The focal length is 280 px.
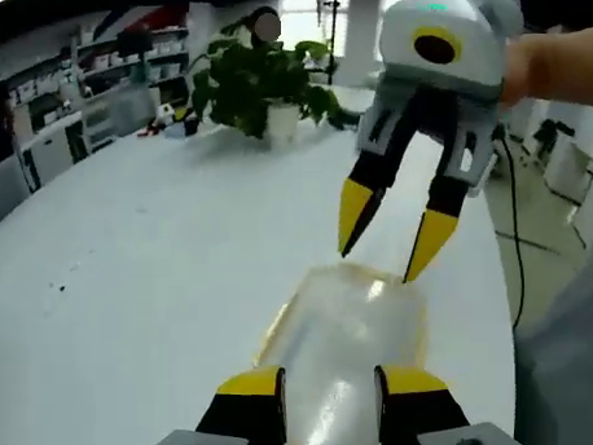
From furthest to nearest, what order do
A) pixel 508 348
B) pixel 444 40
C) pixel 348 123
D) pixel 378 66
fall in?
1. pixel 378 66
2. pixel 348 123
3. pixel 508 348
4. pixel 444 40

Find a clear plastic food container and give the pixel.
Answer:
(345,357)

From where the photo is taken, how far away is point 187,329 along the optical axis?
266mm

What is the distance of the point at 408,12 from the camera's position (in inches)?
4.21

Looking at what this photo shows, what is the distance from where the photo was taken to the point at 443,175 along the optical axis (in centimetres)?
14.9

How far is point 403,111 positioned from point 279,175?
40.4 cm

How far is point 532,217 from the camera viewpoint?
6.118ft

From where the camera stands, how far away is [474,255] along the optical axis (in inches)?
13.90

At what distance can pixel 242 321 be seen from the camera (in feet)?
0.91

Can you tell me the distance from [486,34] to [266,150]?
1.964ft

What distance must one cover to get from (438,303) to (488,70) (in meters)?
0.27

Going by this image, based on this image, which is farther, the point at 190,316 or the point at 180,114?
the point at 180,114

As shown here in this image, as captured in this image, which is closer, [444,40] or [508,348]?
[444,40]

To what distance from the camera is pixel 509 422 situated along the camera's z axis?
151 mm

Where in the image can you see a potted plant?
(259, 84)

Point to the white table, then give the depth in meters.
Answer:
[117, 277], 0.322 meters

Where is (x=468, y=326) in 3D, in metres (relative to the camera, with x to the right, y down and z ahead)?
(0.195, 0.119, 0.255)

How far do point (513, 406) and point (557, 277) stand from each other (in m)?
2.00

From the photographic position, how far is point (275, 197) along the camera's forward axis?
0.48 metres

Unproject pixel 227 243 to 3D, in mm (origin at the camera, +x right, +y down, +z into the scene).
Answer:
(-98, 29, 380)
